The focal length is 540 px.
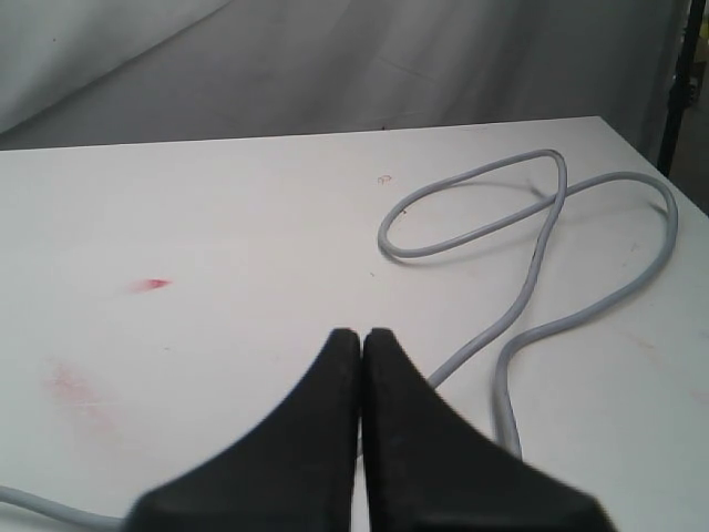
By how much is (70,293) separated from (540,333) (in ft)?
1.163

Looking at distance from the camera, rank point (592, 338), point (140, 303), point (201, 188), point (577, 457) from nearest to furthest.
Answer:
point (577, 457) → point (592, 338) → point (140, 303) → point (201, 188)

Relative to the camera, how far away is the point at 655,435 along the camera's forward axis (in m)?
0.304

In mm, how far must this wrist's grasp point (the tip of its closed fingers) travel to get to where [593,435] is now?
239

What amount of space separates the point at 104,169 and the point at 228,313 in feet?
1.038

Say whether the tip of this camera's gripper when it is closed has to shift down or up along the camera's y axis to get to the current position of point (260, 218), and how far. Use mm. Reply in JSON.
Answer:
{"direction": "up", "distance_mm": 55}

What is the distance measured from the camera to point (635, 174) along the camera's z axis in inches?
20.98

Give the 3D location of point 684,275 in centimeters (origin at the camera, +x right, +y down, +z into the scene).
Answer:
(24.9, 2.5, 41.5)

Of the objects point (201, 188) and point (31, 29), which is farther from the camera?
point (31, 29)

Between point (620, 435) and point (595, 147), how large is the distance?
1.247 ft

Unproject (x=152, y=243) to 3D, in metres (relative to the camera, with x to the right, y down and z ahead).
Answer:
(-0.179, 0.001, 0.488)

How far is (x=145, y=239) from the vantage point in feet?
1.619

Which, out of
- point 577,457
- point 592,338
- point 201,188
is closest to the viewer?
point 577,457

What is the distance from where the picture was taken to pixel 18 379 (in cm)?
35.9

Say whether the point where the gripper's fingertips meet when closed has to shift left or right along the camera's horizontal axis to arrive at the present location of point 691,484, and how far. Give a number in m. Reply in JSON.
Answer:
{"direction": "right", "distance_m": 0.170}

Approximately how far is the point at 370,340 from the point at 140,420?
26.7cm

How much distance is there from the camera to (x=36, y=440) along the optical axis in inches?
12.57

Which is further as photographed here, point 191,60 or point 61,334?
point 191,60

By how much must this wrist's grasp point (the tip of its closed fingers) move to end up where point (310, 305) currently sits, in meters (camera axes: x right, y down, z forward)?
(-0.033, 0.014, 0.288)

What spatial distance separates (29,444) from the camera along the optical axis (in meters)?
0.317

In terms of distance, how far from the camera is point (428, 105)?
955mm

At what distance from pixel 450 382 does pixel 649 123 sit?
2.730ft

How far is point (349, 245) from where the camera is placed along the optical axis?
1.541 feet

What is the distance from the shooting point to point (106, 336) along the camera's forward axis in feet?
1.280

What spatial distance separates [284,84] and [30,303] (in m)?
0.616

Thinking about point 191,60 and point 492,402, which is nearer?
point 492,402

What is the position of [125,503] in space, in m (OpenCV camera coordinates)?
(-0.117, 0.135, 0.285)
